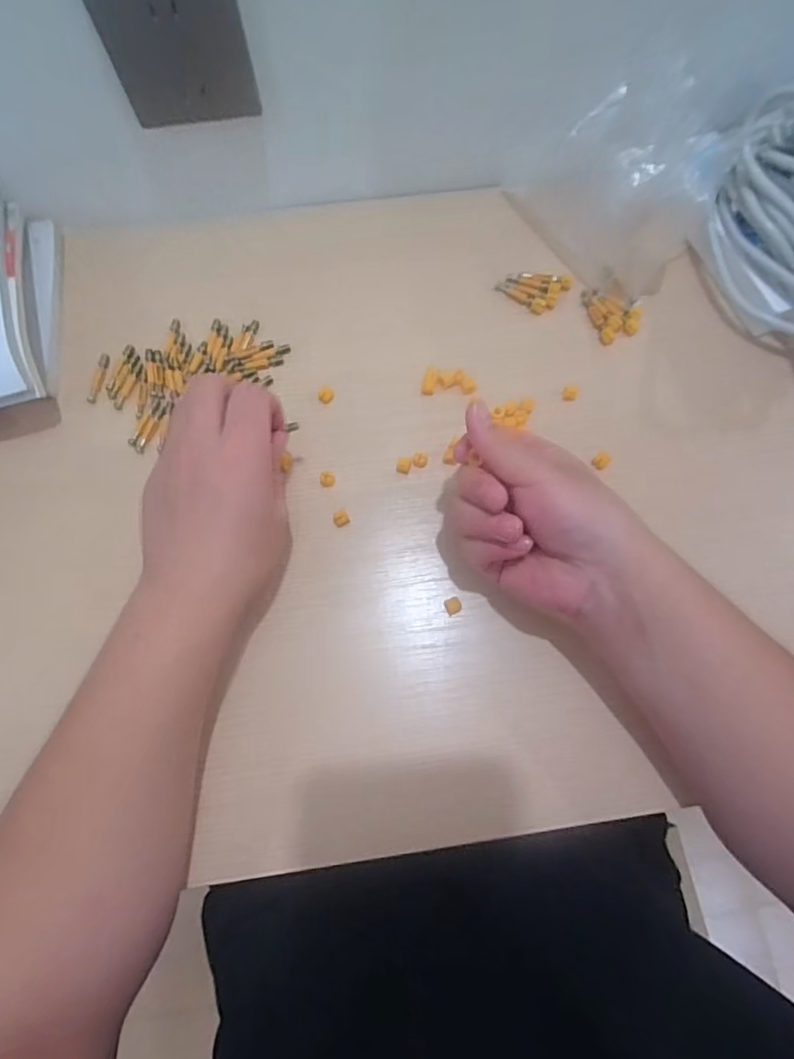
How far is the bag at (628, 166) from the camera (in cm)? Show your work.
Opposite edges: (522, 217), (698, 85)
Physical size ≈ 16.9 cm
Apparent size = √((698 − 522)² + (217 − 85)²) = 220 px
Focal length ≈ 530 px
Depth = focal length × physical size ÷ apparent size = 530 × 16.9 ÷ 220 = 40.7 cm
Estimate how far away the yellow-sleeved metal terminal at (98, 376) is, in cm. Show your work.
Opposite edges: (107, 353), (91, 404)
Physical size ≈ 4.1 cm
Apparent size = √((107 − 91)² + (404 − 353)²) = 53 px
Depth = focal length × physical size ÷ apparent size = 530 × 4.1 ÷ 53 = 41.0 cm
